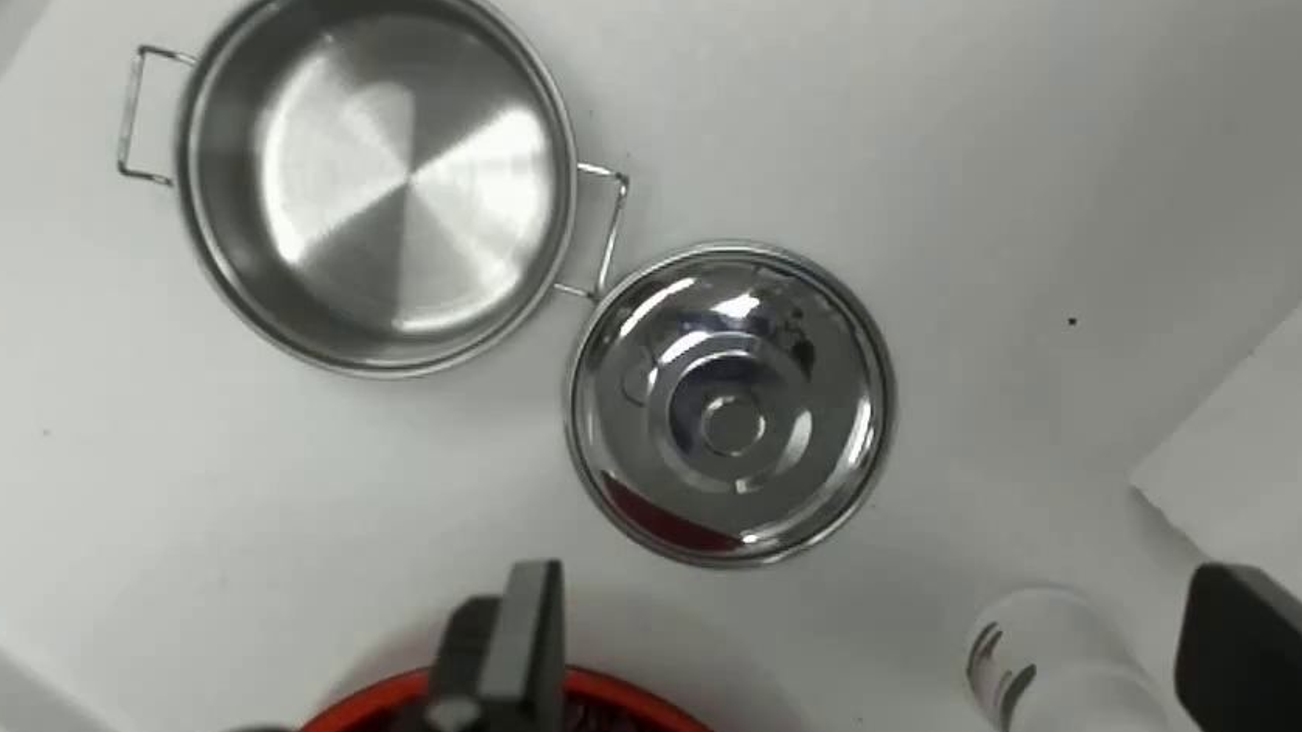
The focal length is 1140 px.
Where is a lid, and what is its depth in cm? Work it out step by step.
Location: (731, 374)
Edge pixels: (567, 404), (891, 404)
Apparent size = 891 − 567 = 324 px
True size ≈ 9.3 cm
Distance from the camera = focal length × true size / apparent size = 1140 × 9.3 / 324 = 32.7 cm
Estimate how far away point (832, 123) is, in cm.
31.1
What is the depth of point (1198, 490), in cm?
30.6
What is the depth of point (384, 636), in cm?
35.1
